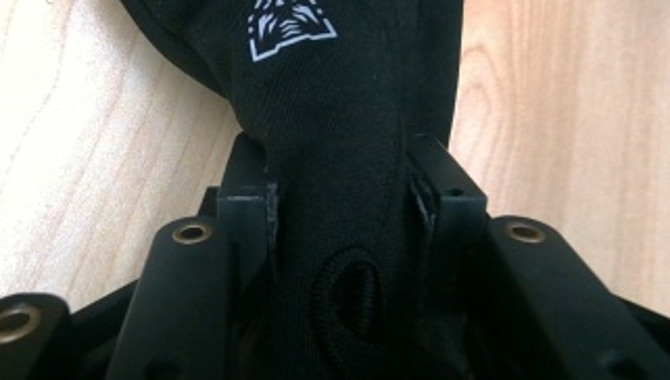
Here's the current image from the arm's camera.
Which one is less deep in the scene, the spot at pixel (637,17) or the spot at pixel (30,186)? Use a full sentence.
When the spot at pixel (637,17) and the spot at pixel (30,186) are compared by distance to the camera, the closer is the spot at pixel (30,186).
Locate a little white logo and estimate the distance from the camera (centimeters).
(291,19), 9.3 cm
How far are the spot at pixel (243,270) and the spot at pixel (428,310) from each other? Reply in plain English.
Straight-line distance, the spot at pixel (243,270) to the spot at pixel (428,310): 3.5 cm.
